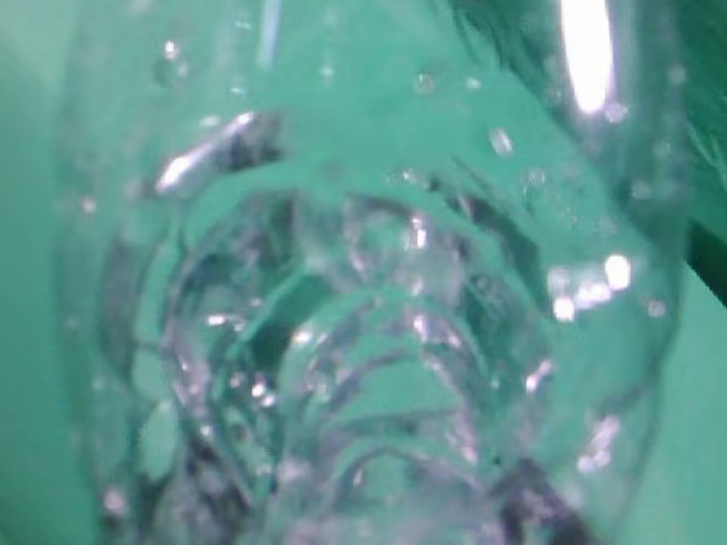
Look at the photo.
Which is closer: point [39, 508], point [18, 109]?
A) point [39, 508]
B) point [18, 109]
A) point [39, 508]

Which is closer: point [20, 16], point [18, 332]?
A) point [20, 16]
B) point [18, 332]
B) point [18, 332]

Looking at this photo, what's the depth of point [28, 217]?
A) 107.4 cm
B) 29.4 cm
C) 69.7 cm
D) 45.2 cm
B) 29.4 cm

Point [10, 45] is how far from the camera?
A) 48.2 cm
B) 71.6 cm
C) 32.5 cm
C) 32.5 cm

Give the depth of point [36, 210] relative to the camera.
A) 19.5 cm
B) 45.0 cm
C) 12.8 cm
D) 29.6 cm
D) 29.6 cm

